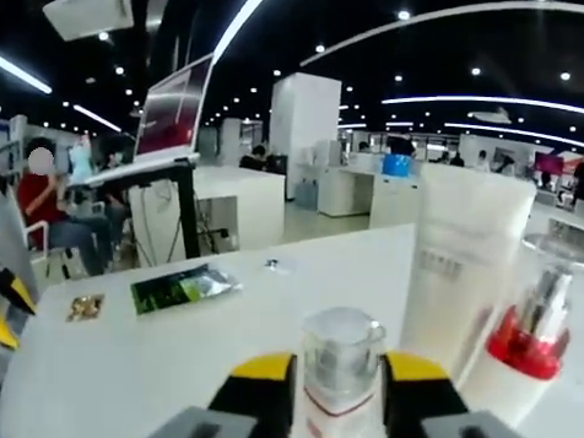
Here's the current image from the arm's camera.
**Question:** Is the camera closer to the surface at (449, 120) than to the surface at (336, 205)? Return a boolean.
**Answer:** false

**Question:** Is the camera closer to the surface at (264, 125) than to the surface at (297, 123)? Return a boolean.
**Answer:** false

**Question:** Is the camera closer to the surface at (263, 125) than to the surface at (436, 360)? Return a boolean.
**Answer:** false

**Question:** How far does the surface at (477, 111) lie from the point of view of this shot? Use a full sentence.
**Answer:** Judging by eye, the surface at (477, 111) is 13.8 ft from the camera.

